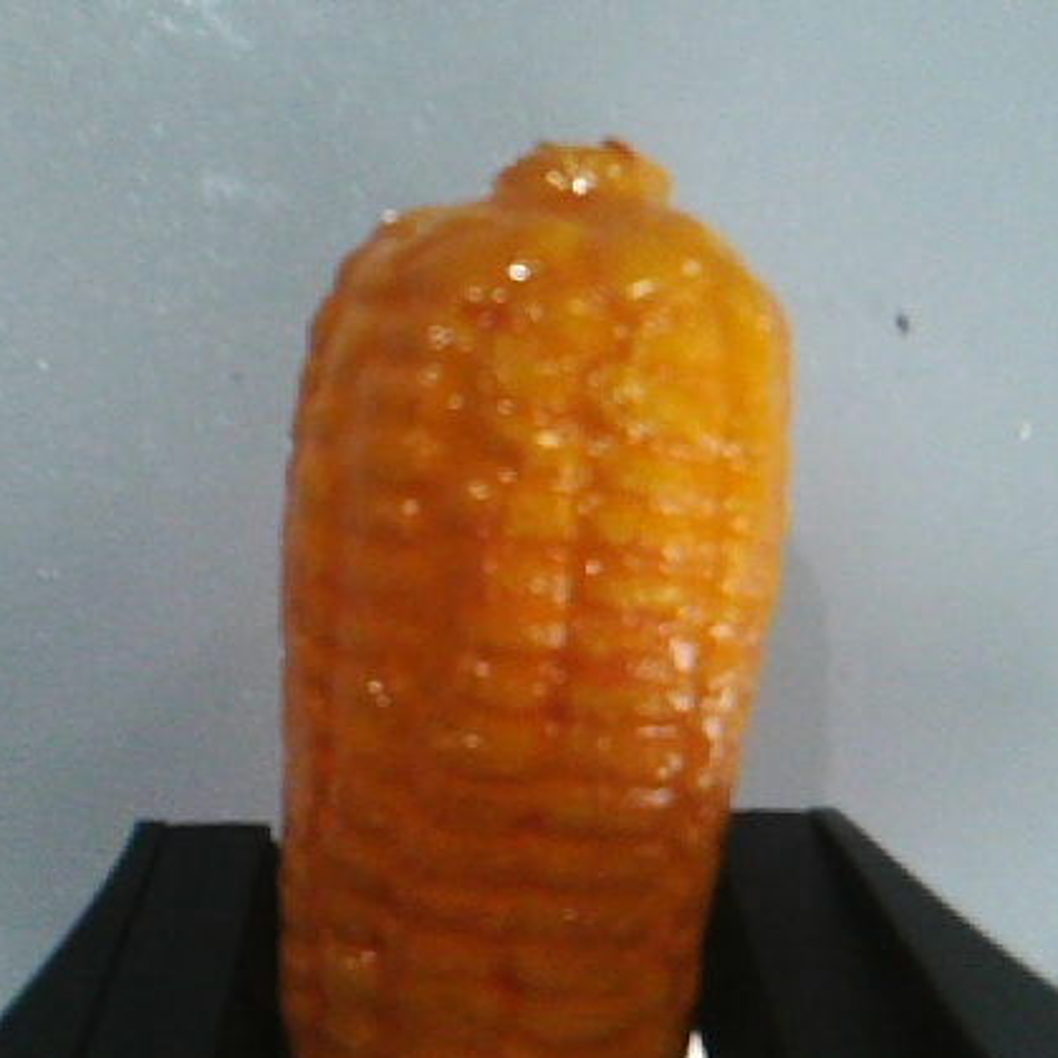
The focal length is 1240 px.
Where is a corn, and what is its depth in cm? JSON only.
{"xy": [536, 478], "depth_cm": 8.7}
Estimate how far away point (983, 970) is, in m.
0.08
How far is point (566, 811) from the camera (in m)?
0.09
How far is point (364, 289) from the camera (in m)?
0.09
